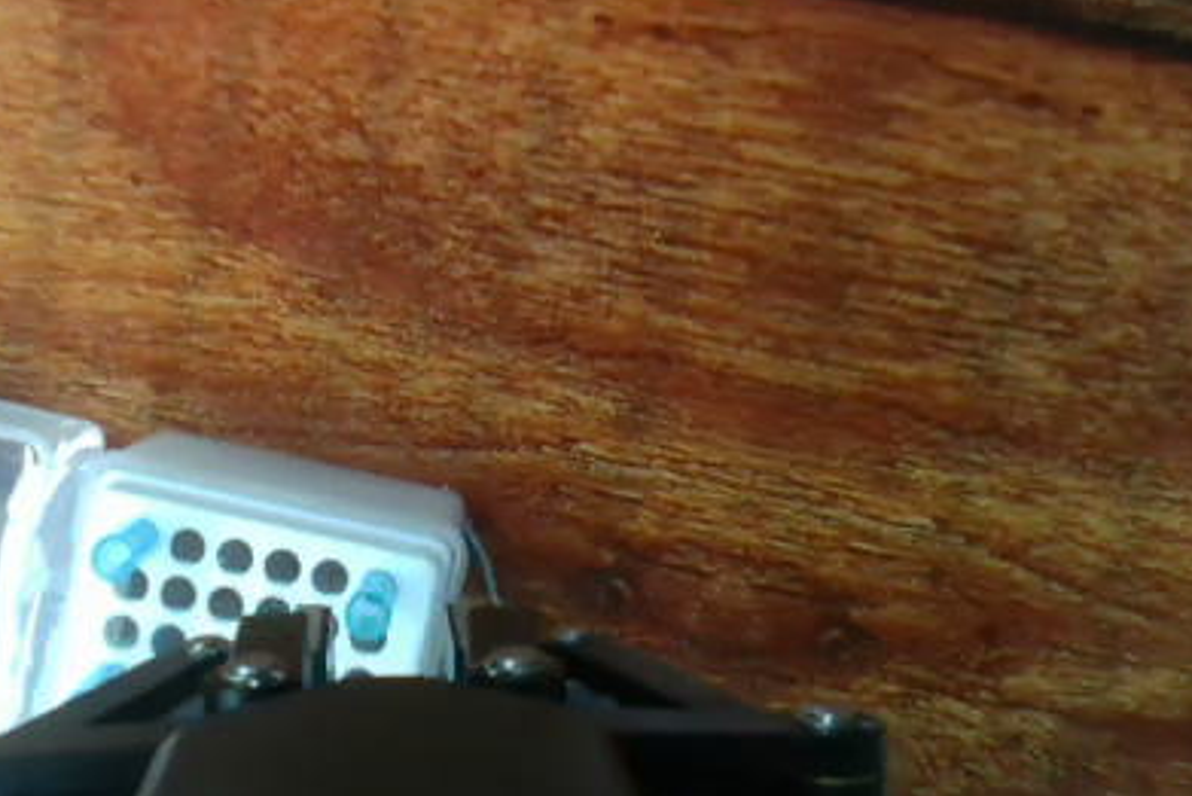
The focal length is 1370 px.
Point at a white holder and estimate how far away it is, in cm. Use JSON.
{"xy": [239, 577], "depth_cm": 29.8}
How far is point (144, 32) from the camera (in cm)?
35.4
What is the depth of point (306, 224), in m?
0.352
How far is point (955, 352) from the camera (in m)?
0.340
